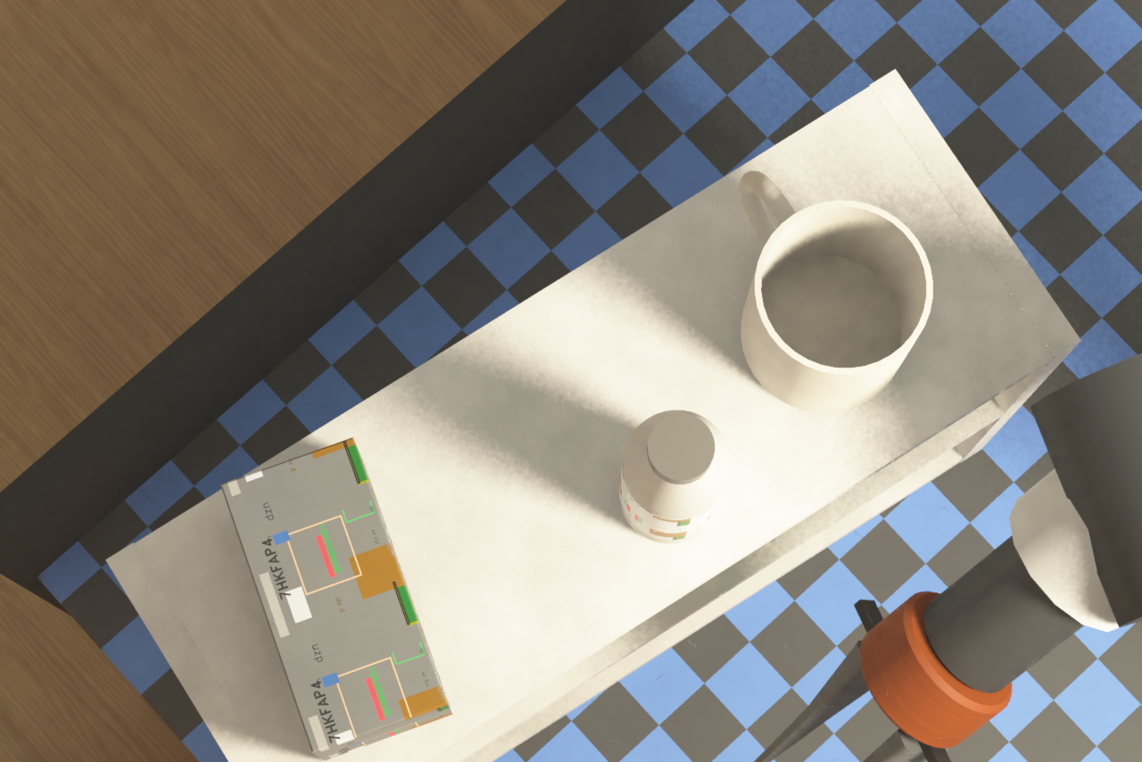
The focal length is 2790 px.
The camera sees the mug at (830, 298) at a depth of 1.40m.
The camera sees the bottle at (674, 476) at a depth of 1.24m.
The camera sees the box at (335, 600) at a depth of 1.30m.
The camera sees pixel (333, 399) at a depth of 1.74m.
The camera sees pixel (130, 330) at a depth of 2.43m.
